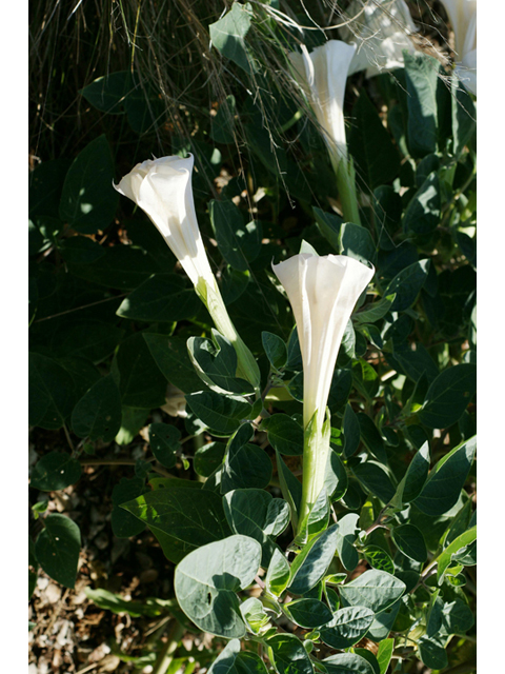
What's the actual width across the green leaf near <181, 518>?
5.2 centimetres
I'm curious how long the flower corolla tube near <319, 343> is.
16.9 centimetres
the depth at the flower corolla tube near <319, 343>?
56.9 centimetres
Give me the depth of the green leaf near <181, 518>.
60.9 centimetres
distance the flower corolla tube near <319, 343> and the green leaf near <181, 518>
15.8 centimetres
